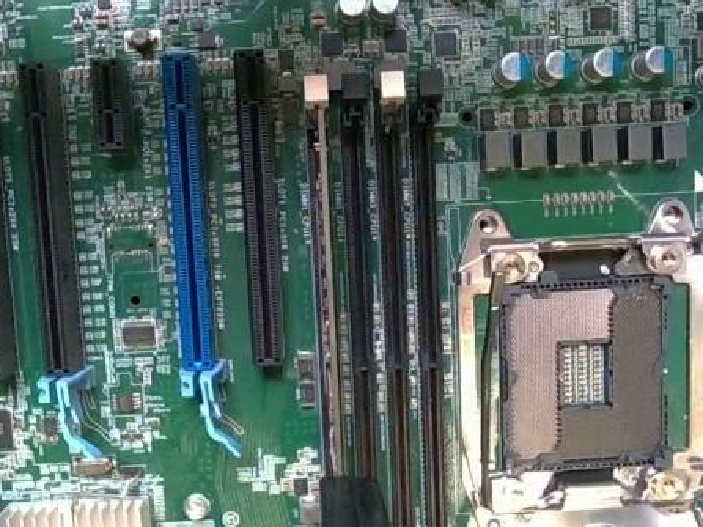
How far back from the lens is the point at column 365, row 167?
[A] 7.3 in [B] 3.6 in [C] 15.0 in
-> A
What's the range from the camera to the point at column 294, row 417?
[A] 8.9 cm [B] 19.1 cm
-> B
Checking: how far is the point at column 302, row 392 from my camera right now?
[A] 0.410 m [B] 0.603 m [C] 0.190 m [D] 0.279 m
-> C
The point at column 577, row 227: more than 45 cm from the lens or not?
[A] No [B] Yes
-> A
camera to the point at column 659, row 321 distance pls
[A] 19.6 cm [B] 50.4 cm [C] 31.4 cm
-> A
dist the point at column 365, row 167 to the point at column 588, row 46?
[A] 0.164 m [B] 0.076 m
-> B
